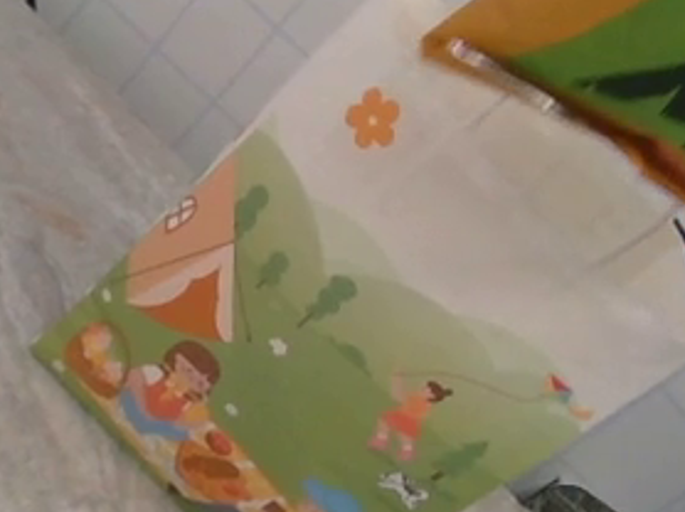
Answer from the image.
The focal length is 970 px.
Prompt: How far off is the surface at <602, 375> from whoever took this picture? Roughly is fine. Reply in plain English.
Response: I'd estimate 42 cm.

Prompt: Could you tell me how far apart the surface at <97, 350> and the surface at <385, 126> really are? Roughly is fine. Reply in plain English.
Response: Best guess: 20 cm.

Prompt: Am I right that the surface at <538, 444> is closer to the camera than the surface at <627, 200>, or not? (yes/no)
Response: No

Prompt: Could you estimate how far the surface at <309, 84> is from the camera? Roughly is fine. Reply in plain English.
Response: It's 43 cm away.

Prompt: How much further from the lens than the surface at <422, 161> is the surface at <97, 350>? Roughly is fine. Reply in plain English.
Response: I'd say 10 cm.

